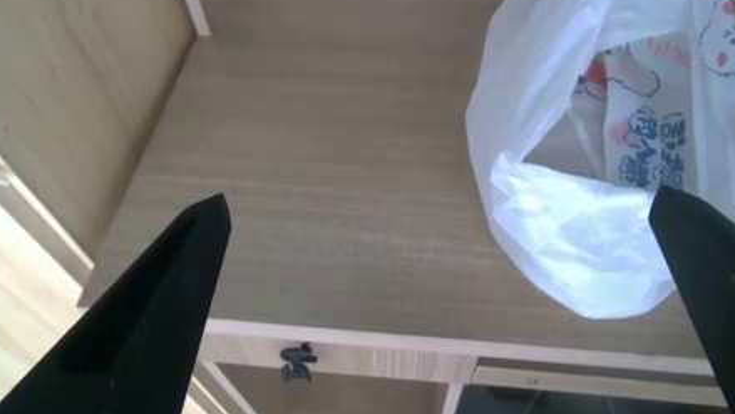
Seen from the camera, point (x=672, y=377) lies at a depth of 17.9 in.
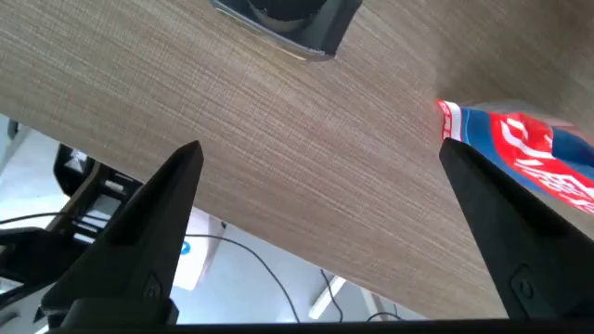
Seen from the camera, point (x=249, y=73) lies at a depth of 9.0 in.
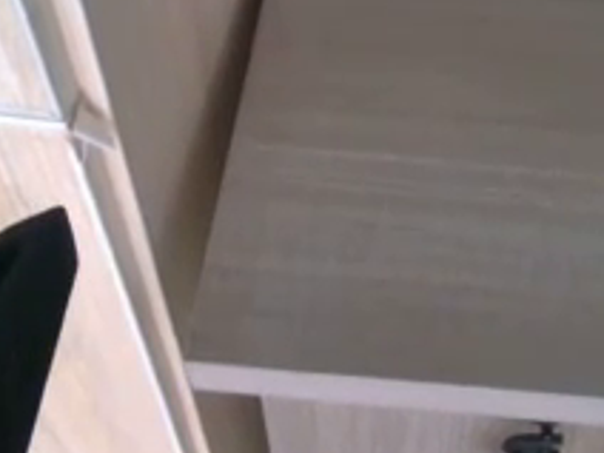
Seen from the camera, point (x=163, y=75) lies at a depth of 17.8 in.
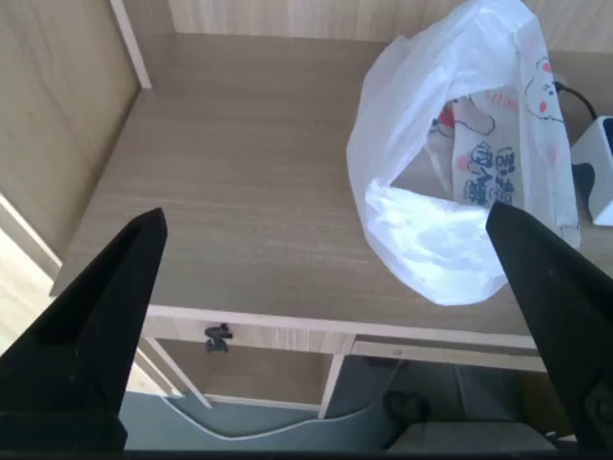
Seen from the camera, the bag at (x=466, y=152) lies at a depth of 20.7 in.
